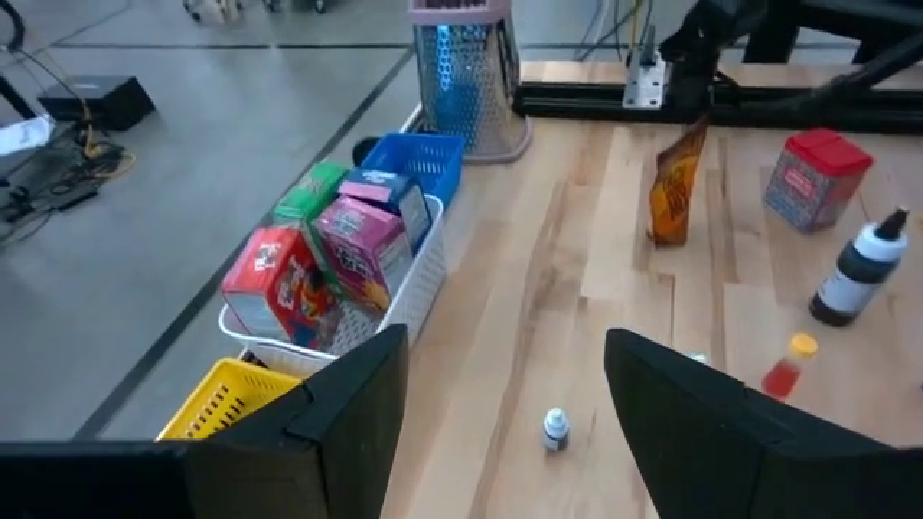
Can you tell me which way the gripper should slide sideways to avoid the perforated white basket seen at (290,359)?
right
hey, is the gripper to the right of the pink Raisin Bran box seen at (364,235) right now? (yes/no)
yes
Which way, up or down in the image, would the perforated white basket seen at (290,359) have to slide to end up at the pink Raisin Bran box seen at (364,235)?
up
